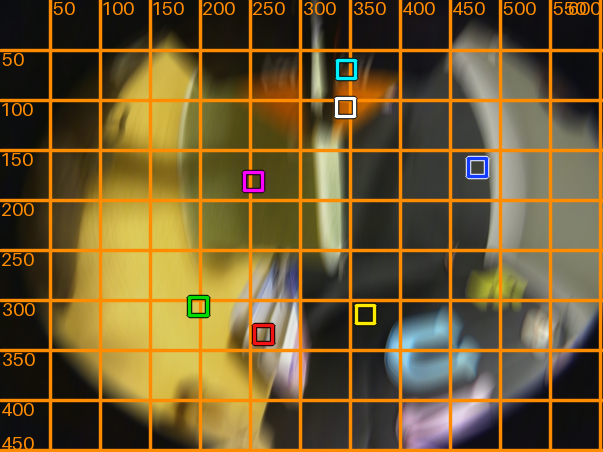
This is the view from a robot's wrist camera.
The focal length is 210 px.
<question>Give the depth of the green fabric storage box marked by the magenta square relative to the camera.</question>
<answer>18.7 cm</answer>
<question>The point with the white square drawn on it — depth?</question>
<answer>9.6 cm</answer>
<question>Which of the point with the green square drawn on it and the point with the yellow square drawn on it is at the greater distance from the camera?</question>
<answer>The point with the yellow square drawn on it</answer>
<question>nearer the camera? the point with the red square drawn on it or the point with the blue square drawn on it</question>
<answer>The point with the red square drawn on it</answer>
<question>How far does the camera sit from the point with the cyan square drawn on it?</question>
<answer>5.6 cm</answer>
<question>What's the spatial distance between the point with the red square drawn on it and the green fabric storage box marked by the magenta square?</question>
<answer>25.3 cm</answer>
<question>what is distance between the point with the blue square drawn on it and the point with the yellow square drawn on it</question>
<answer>126.1 cm</answer>
